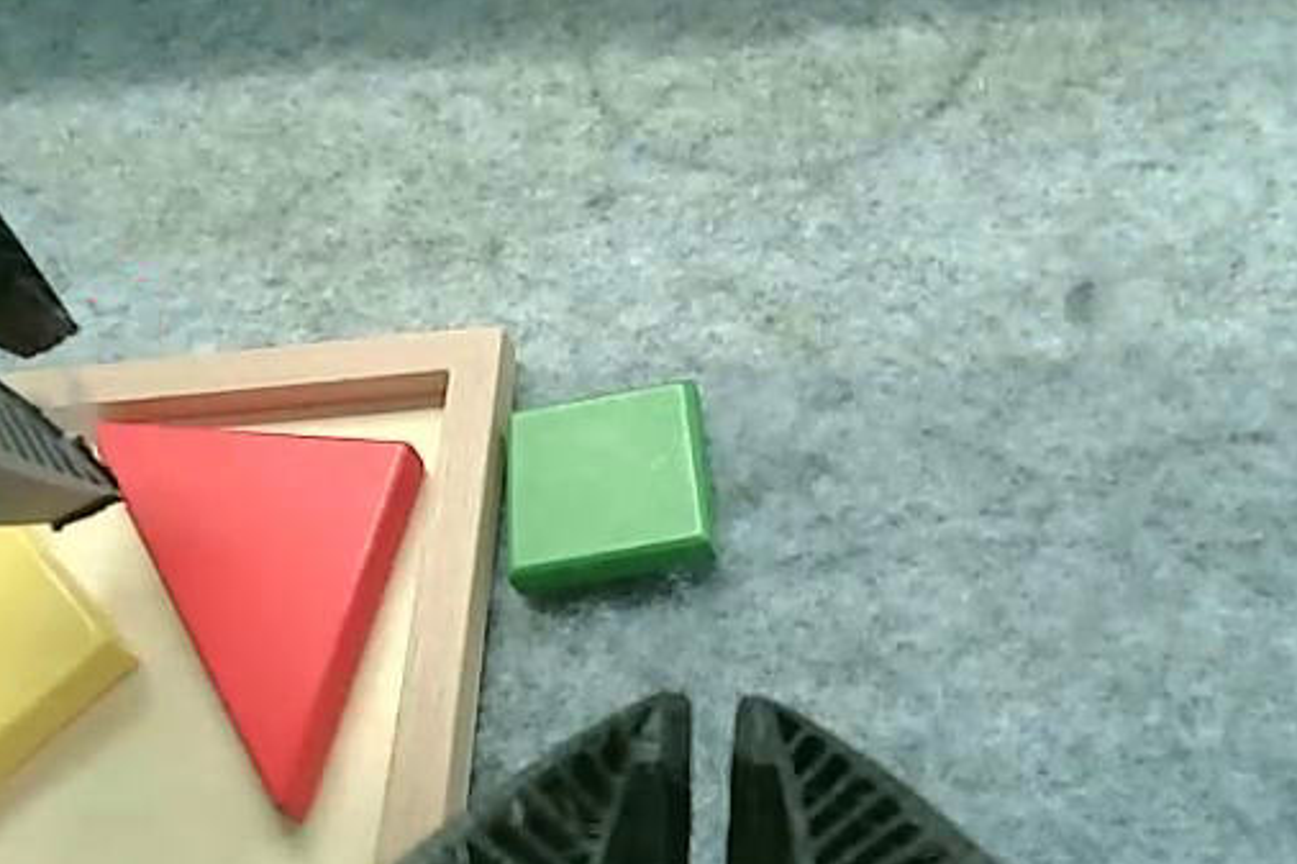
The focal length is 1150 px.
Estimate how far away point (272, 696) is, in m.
0.19
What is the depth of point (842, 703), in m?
0.18
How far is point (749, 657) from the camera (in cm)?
18.9
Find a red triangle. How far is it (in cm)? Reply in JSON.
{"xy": [267, 531], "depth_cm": 20.2}
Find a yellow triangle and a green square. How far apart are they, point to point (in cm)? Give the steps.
Yellow triangle: pixel (19, 649), depth ≈ 19.6 cm
Green square: pixel (606, 470), depth ≈ 20.0 cm
Offset in the image plane ≈ 10.3 cm
Depth offset = 20.0 - 19.6 = 0.4 cm
Distance = √(offset in the image plane² + depth offset²) = √(10.3² + 0.4²) = 10.3 cm
